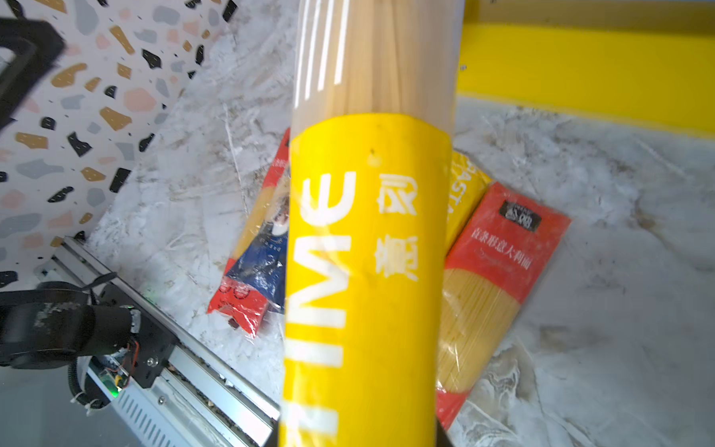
In terms of distance to the camera, between pixel x=55, y=91 and pixel x=206, y=316 the larger belongs to pixel x=55, y=91.
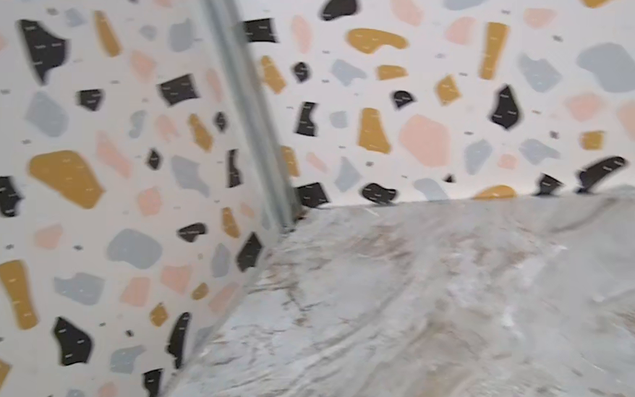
In terms of distance to the camera, between pixel x=354, y=153 and pixel x=116, y=317 the larger belongs to pixel x=354, y=153.
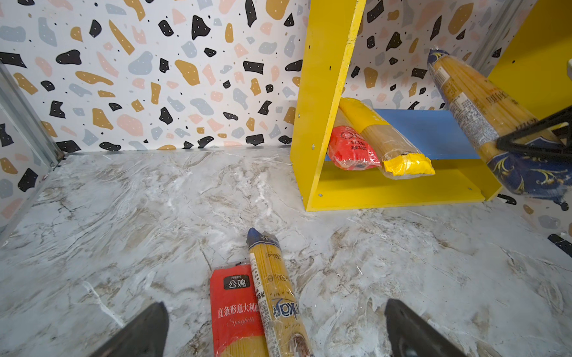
In terms of distance to the camera, between pixel x=267, y=30 and pixel x=438, y=334 the larger belongs to pixel x=267, y=30.
